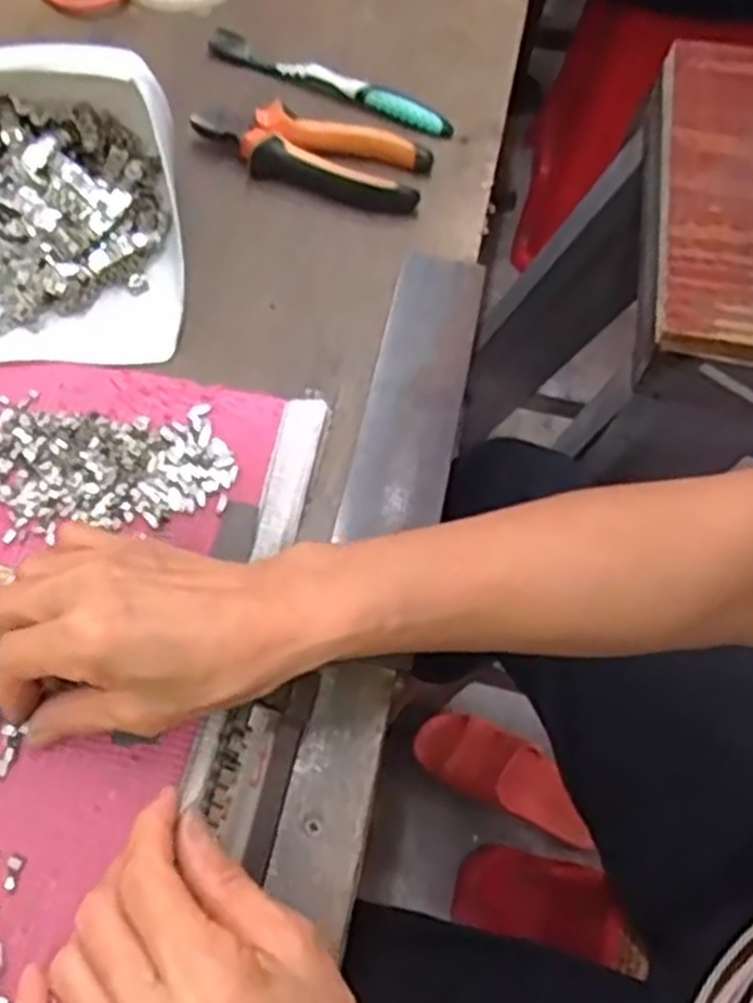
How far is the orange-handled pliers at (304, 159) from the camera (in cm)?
54.8
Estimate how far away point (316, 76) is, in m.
0.582
